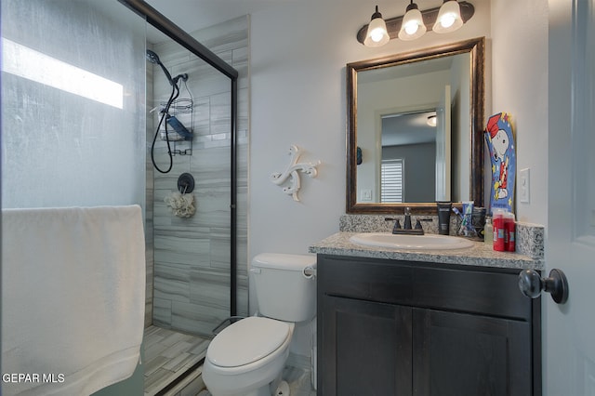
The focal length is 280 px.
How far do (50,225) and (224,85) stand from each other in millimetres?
1499

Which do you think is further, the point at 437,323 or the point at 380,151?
the point at 380,151

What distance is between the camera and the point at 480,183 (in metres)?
1.43

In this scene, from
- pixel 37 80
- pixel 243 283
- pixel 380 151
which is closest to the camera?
pixel 37 80

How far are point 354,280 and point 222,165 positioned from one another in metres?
1.30

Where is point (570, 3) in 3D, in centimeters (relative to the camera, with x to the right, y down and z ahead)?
(56, -40, 57)

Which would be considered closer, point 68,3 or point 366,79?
point 68,3

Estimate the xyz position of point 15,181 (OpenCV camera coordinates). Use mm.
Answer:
(-860, -50, 849)

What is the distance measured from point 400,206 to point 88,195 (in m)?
1.46

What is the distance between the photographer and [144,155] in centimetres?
121

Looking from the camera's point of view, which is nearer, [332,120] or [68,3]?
[68,3]

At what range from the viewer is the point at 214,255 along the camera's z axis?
2053 mm

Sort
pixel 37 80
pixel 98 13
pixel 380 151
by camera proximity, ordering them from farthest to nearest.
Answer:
1. pixel 380 151
2. pixel 98 13
3. pixel 37 80

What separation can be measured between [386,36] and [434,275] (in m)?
1.27

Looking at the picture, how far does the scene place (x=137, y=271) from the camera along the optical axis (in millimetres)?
1052

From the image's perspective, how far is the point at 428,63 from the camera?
153 cm

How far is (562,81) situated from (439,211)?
95 cm

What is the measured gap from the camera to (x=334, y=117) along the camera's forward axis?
172 centimetres

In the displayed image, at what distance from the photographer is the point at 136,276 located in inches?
41.3

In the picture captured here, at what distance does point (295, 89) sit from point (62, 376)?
173cm

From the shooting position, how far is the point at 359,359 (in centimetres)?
116

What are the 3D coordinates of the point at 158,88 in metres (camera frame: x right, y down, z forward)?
(-1.13, -0.89, 2.27)

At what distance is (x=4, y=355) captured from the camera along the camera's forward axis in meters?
0.76
